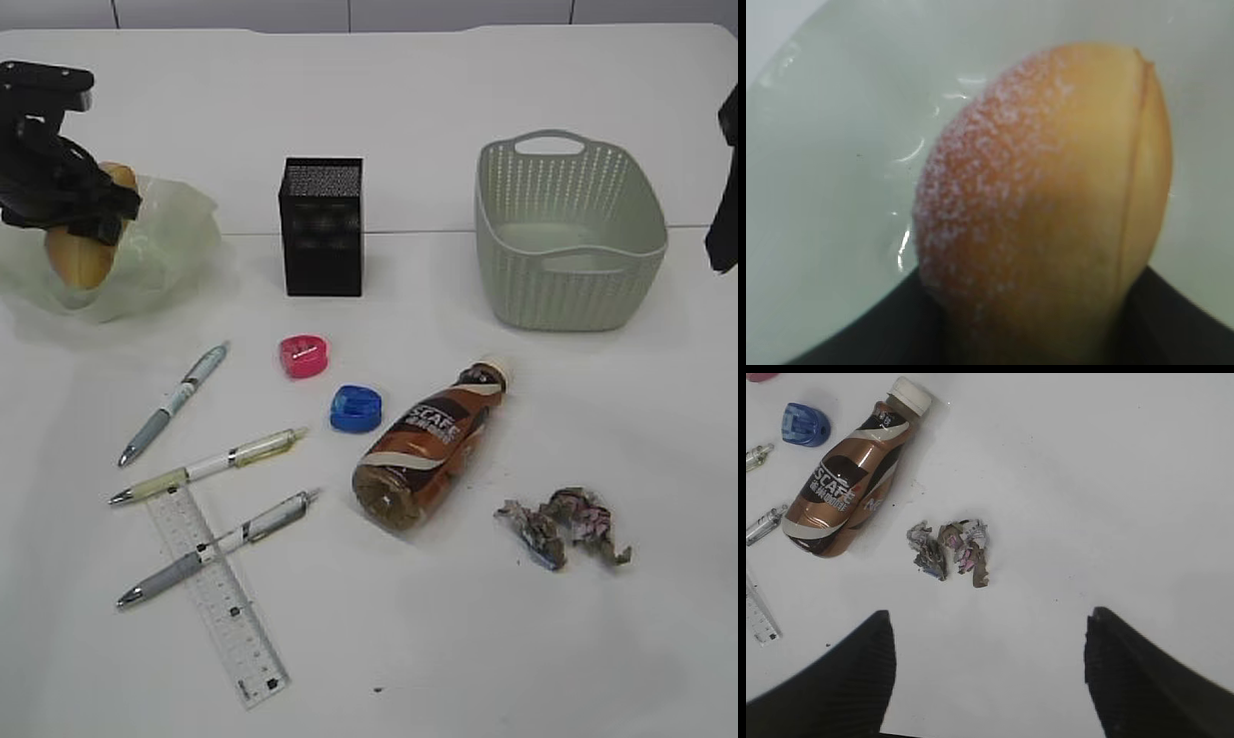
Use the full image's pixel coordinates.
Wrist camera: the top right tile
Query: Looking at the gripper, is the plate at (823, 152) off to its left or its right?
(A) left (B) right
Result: (A)
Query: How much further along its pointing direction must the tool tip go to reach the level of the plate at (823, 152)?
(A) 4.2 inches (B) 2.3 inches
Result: (B)
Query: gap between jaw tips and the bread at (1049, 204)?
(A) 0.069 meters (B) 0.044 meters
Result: (B)
